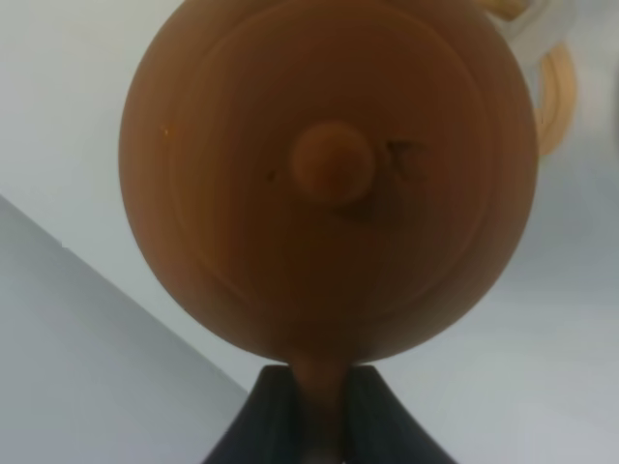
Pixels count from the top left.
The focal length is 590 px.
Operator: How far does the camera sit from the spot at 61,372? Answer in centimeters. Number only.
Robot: 34.3
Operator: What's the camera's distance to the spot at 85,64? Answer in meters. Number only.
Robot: 0.259
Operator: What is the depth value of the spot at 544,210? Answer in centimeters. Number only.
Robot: 21.3
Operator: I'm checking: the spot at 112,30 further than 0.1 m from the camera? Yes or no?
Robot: Yes
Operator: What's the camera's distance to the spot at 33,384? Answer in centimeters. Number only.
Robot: 34.0
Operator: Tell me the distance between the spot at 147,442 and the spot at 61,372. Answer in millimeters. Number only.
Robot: 65
